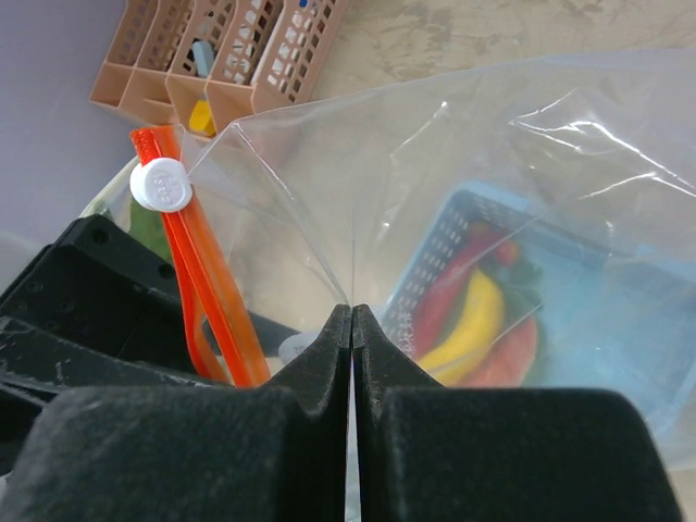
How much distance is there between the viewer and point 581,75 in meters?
0.410

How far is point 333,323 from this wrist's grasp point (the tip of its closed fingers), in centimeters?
3.0

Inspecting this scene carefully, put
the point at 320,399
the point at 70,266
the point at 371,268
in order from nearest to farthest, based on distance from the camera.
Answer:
the point at 320,399 < the point at 70,266 < the point at 371,268

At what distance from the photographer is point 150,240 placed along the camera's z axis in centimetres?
41.5

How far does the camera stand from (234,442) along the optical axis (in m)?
0.032

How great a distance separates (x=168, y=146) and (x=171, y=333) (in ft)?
0.422

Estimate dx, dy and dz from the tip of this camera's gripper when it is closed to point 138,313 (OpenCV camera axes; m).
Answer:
(-0.108, 0.008, 0.063)

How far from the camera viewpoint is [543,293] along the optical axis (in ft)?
1.272

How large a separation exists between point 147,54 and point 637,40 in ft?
1.988

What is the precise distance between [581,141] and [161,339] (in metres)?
0.394

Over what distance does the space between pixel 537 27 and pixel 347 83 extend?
22.2 centimetres

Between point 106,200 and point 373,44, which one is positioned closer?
point 106,200

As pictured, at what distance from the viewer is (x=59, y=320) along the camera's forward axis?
184 mm

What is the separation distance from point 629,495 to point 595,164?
428mm

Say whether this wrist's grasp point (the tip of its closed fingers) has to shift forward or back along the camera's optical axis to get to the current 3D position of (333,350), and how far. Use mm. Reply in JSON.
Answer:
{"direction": "back", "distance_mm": 51}

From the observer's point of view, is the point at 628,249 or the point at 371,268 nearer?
the point at 628,249

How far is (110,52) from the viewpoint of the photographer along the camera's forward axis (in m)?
0.630

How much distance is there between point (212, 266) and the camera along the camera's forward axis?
0.430 feet

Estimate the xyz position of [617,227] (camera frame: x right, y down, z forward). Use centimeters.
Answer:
(23.1, -3.4, 37.2)

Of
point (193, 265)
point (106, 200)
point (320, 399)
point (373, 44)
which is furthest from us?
point (373, 44)

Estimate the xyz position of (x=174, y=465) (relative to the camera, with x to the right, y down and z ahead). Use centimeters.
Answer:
(-1.3, 1.5, 3.1)

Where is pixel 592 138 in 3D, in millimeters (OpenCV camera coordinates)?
(222, -120, 396)

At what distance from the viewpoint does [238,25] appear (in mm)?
528

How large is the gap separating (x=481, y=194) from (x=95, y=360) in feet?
0.961

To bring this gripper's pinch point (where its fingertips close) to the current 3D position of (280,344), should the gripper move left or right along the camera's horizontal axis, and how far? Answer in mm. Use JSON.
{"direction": "left", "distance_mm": 34}

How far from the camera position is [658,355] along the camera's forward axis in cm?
34.1

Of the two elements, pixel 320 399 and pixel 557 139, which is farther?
pixel 557 139
